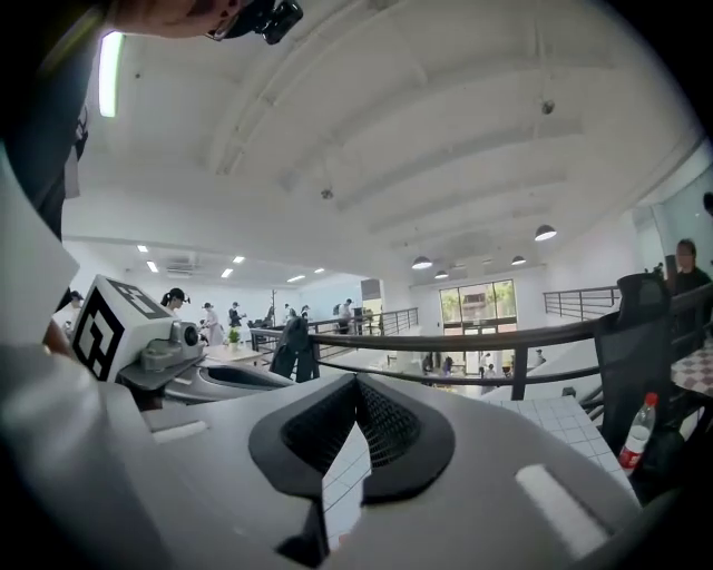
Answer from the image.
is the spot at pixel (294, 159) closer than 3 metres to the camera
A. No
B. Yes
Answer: B
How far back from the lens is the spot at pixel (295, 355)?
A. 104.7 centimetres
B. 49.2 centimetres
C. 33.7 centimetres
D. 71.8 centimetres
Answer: A
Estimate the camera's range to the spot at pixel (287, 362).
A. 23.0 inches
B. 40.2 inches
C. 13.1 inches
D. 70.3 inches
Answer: B
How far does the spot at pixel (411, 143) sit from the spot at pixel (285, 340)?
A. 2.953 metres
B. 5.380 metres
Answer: A
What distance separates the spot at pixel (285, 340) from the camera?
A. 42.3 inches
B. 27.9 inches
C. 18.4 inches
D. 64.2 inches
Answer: A
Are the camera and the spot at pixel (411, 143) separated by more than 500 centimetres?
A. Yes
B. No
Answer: B
